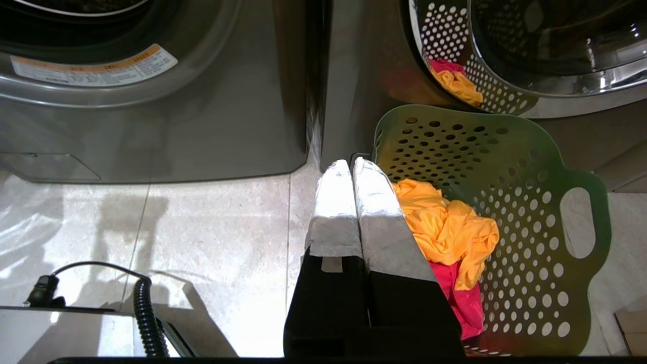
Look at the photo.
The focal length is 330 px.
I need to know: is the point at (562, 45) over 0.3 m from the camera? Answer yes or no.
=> yes
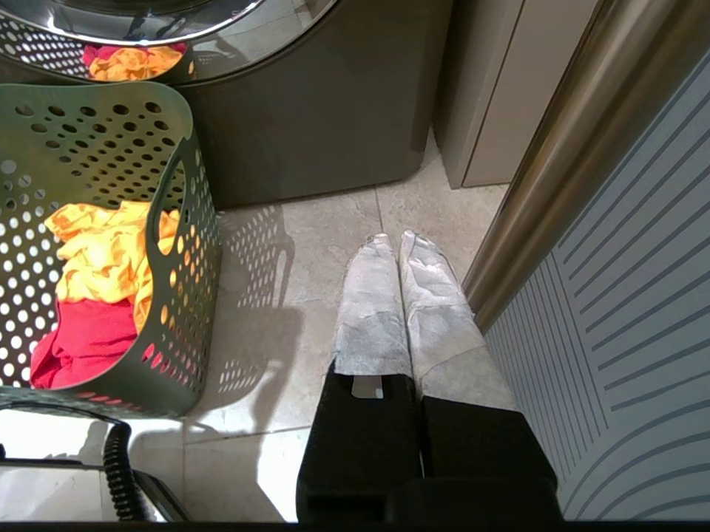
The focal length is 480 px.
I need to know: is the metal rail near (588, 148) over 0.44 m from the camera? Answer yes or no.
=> no
